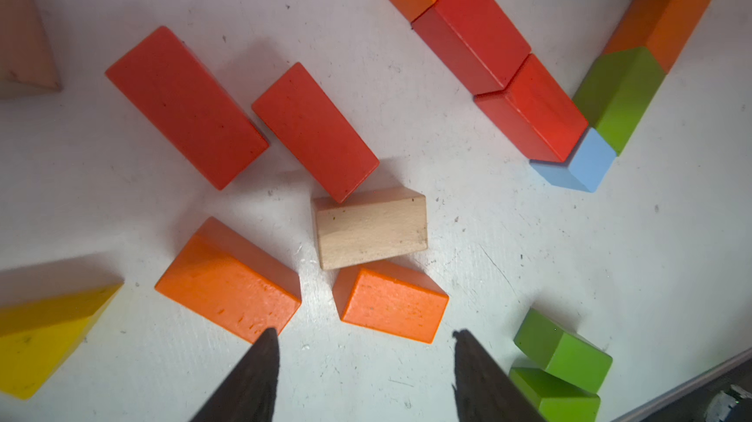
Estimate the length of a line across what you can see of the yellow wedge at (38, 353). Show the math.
Physical size: about 3.6 cm
Opposite edges: (28, 302), (44, 382)
Size in the image = sqrt((44 - 28)^2 + (382 - 302)^2) = 82 px
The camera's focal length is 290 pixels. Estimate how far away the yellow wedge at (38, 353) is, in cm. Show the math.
Depth = focal length * physical size / size in the image = 290 * 3.6 / 82 = 12.7 cm
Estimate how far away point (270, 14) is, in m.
0.15
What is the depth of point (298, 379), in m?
0.18
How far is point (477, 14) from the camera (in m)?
0.15
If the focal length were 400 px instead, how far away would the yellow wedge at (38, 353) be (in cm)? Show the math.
Depth = focal length * physical size / size in the image = 400 * 3.6 / 82 = 17.6 cm
